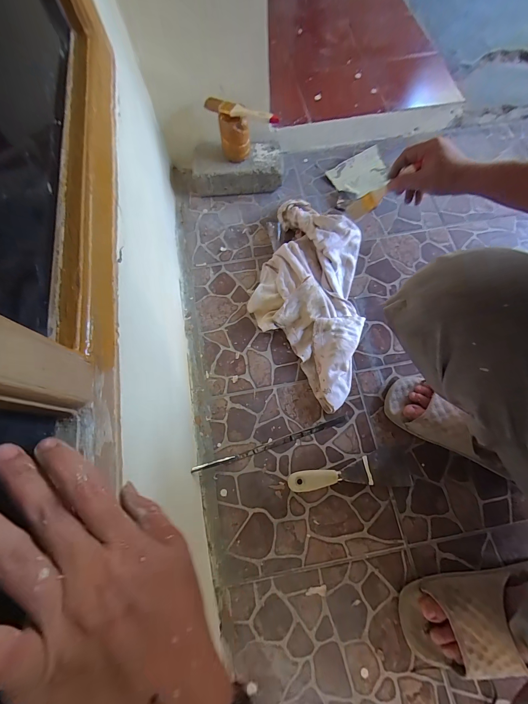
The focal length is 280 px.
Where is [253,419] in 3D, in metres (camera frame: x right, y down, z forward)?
(-0.019, 0.126, 0.533)

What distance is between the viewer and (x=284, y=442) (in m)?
0.519

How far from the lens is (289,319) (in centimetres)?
56.5

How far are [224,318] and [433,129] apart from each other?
785 millimetres

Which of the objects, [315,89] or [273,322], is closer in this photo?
[273,322]

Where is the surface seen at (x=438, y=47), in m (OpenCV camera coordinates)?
(0.530, -0.921, 0.863)

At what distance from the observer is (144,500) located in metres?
0.205

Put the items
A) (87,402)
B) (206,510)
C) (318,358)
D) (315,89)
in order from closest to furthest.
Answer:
(87,402) → (206,510) → (318,358) → (315,89)

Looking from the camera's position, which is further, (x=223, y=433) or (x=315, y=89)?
(x=315, y=89)

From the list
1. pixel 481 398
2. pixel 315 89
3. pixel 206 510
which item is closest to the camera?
pixel 481 398

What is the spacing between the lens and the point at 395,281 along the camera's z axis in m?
0.621

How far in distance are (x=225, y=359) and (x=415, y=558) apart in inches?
18.25

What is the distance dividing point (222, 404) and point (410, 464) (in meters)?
0.354

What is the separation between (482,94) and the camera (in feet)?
2.564

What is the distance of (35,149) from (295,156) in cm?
57.4

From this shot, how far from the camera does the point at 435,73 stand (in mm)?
838

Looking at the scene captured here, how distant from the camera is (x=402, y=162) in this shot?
0.476 metres

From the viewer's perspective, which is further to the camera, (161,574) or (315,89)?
(315,89)

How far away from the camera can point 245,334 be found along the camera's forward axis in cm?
59.0

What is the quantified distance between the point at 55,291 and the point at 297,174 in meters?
0.678

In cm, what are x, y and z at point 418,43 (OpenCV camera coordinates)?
(46.3, -92.5, 85.5)

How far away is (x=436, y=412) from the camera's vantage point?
0.488 metres

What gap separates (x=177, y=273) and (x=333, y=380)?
0.410 meters
